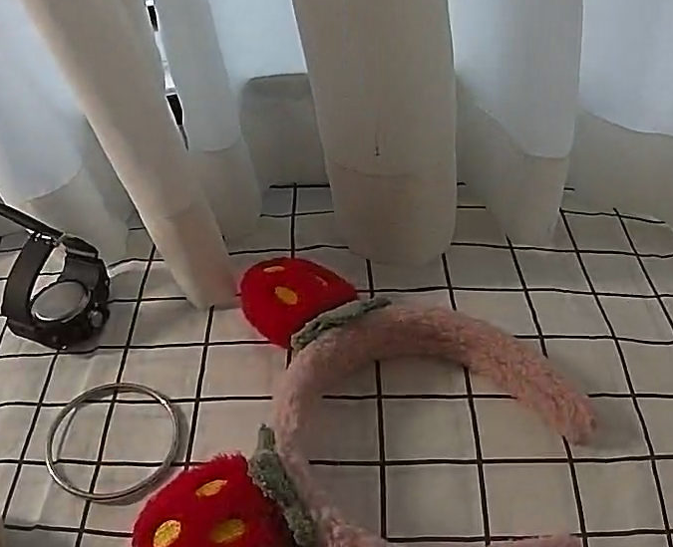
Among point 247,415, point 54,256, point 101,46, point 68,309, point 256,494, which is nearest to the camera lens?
point 256,494

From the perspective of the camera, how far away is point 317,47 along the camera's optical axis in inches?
11.73

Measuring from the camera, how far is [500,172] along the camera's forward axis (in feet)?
1.256

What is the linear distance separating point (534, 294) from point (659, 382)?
9.0 centimetres

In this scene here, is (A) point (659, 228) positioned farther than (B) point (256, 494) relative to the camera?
Yes

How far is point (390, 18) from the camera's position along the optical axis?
0.283 m

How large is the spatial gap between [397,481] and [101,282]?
213mm

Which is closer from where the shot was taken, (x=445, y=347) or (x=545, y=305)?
(x=445, y=347)

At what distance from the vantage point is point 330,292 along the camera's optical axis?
31.4 centimetres

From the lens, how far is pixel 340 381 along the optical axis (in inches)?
12.34

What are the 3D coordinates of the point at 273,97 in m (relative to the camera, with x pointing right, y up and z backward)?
(-0.036, 0.120, -0.404)

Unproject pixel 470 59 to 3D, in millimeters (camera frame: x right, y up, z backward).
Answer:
(88, 136, -364)

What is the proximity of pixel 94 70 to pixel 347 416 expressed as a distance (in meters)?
0.204

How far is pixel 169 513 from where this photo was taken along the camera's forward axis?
22.5 cm

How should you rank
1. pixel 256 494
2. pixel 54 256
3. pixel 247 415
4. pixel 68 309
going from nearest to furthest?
1. pixel 256 494
2. pixel 247 415
3. pixel 68 309
4. pixel 54 256

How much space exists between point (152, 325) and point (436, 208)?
0.180m

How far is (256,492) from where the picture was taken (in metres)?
0.227

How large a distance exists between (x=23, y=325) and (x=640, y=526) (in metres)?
0.343

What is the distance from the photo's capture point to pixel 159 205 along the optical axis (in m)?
0.307

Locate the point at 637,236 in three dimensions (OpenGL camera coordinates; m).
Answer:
(0.215, 0.039, -0.402)

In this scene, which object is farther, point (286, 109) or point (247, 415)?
point (286, 109)

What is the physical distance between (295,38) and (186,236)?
15.6cm

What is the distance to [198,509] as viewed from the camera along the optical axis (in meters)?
0.223
